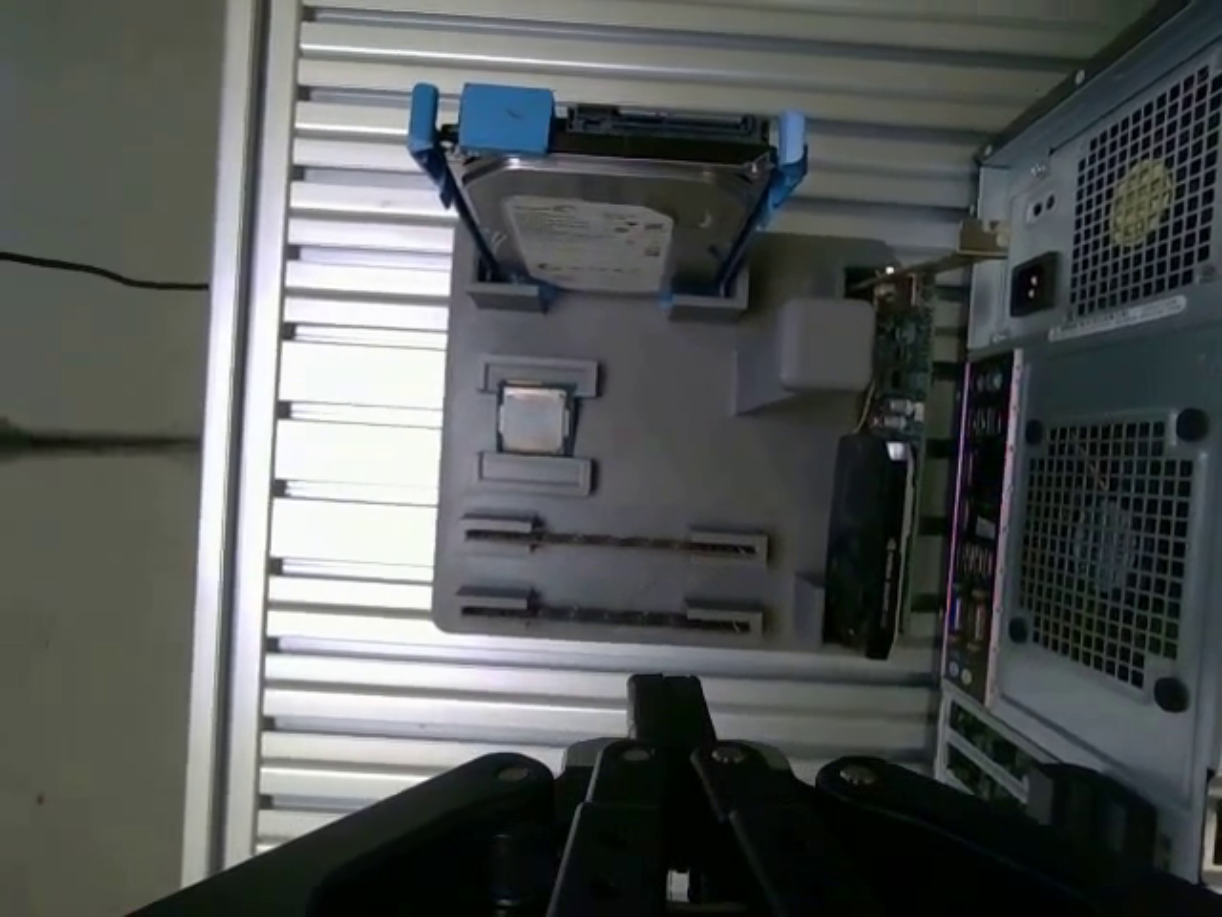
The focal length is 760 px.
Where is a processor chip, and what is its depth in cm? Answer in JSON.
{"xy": [533, 419], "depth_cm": 36.3}
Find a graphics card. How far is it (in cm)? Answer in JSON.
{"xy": [871, 545], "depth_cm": 31.0}
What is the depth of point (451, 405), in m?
0.370
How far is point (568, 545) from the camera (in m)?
0.371
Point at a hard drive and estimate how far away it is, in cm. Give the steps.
Position in the image: (600, 213)
Opposite edges: (432, 179), (773, 211)
Size in the image = sqrt((773 - 432)^2 + (211 - 179)^2) = 342 px
Real size ≈ 11.2 cm
Distance = focal length * real size / size in the image = 760 * 11.2 / 342 = 24.9 cm
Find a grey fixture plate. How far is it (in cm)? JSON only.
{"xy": [648, 459], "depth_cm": 37.2}
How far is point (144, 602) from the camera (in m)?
1.198
